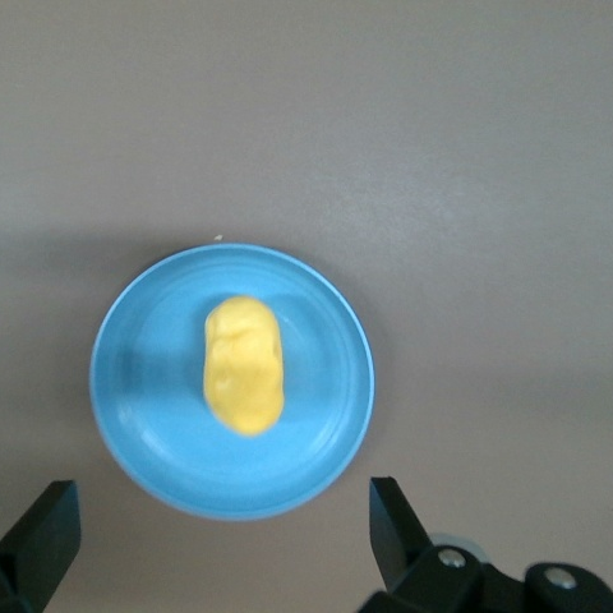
Operator: In which direction, left or right, would the blue plate located at (141, 422) need to slide to be horizontally centred in this wrist-camera image? Format: JSON
Robot: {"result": "right"}
Operator: To put the potato located at (244, 364) where the blue plate located at (141, 422) is, should it go right or left in the photo? Format: JSON
Robot: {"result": "left"}
